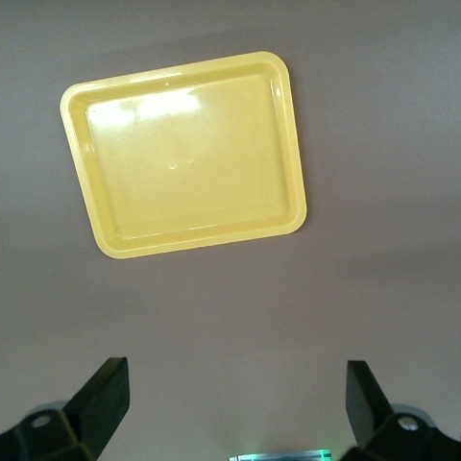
**Question:** For my lab report, what is the width of the yellow tray?
**Answer:** 33.2 cm

**Question:** what depth is the yellow tray at
**Answer:** 57.6 cm

